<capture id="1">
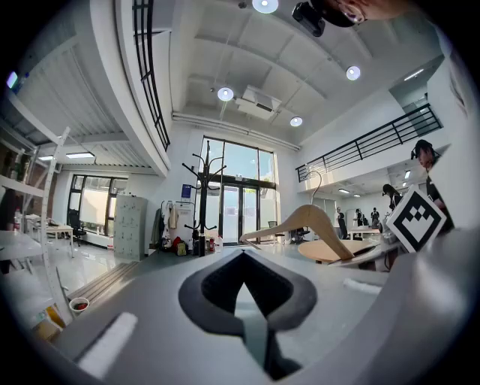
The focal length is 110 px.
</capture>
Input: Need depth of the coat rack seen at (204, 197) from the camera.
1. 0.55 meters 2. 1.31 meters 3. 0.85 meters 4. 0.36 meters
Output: 3.
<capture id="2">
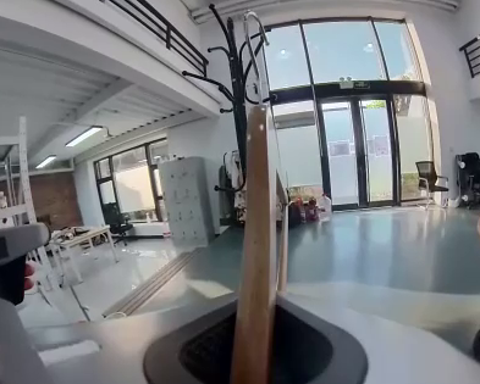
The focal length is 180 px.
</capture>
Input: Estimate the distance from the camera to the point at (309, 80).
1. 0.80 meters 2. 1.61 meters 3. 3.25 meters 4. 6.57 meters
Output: 3.
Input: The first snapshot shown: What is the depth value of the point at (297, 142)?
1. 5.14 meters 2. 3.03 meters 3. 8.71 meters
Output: 1.
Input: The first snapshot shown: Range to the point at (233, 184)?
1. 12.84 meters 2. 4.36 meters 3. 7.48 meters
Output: 2.
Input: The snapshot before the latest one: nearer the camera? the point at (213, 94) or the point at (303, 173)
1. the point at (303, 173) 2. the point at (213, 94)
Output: 2.
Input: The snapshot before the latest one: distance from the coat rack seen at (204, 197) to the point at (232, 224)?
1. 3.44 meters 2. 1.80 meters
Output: 1.
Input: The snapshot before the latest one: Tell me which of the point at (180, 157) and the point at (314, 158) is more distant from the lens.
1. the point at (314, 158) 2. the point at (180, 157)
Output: 1.
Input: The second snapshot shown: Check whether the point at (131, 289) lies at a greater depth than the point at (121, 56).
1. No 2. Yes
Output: 2.
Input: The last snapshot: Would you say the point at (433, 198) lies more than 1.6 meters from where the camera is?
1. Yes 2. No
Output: 1.
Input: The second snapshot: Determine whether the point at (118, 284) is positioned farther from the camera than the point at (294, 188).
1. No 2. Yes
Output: 1.
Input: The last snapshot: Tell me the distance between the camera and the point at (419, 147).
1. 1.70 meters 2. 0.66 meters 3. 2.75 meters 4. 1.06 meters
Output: 3.
